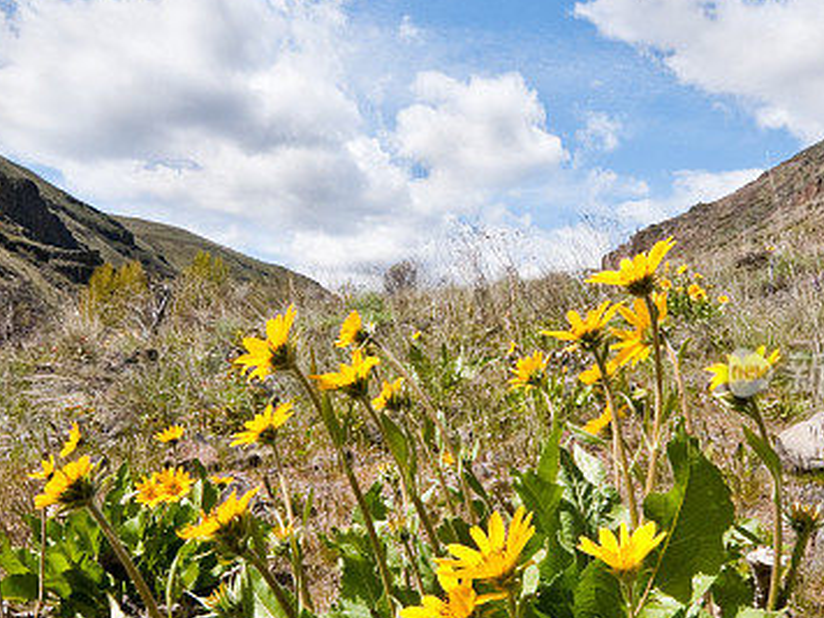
Estimate the green flower stem seen at <352, 484>'s real width, not how big it looks in the image. Report lengths in centimetres. Answer: approx. 0.6cm
distance camera the green flower stem seen at <352, 484>
Report lengths in centimetres. Answer: approx. 70.8cm
